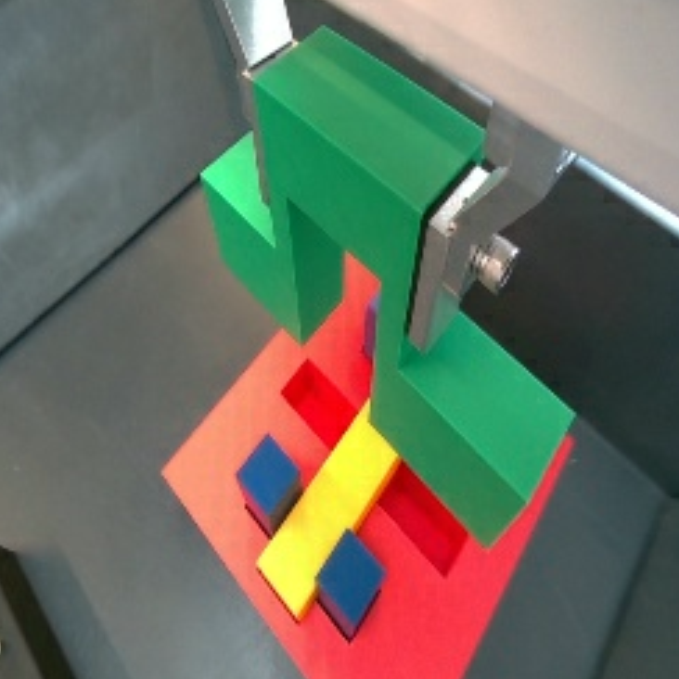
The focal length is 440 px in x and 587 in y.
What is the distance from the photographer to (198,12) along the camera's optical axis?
49.5cm

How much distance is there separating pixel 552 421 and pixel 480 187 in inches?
2.84

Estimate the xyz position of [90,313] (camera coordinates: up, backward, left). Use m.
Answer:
(0.021, -0.445, 0.260)

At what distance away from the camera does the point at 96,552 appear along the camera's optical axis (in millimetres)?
354

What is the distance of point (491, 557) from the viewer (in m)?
0.310

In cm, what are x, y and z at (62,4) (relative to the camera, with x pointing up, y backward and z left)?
(25.0, -41.9, 27.5)

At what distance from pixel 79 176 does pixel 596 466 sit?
21.74 inches

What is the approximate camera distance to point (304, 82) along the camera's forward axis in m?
0.133

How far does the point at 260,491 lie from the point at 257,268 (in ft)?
0.391

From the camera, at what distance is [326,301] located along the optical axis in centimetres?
20.4

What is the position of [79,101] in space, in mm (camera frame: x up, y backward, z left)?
(186, -439, 270)

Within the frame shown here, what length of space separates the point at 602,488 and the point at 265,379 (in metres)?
0.304

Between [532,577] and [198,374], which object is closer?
[532,577]

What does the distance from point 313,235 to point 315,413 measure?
24.3 centimetres

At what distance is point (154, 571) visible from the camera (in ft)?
1.146

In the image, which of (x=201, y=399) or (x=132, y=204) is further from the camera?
(x=132, y=204)

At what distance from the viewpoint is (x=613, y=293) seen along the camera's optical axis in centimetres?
31.7

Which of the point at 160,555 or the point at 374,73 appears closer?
the point at 374,73

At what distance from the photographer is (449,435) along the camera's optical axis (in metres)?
0.149

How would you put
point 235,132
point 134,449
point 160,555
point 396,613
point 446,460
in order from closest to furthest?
1. point 446,460
2. point 396,613
3. point 160,555
4. point 134,449
5. point 235,132

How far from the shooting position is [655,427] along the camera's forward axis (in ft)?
1.165

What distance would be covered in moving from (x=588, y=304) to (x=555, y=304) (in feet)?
0.089

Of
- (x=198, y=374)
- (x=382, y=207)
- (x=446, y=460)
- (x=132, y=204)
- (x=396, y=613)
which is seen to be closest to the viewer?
(x=382, y=207)
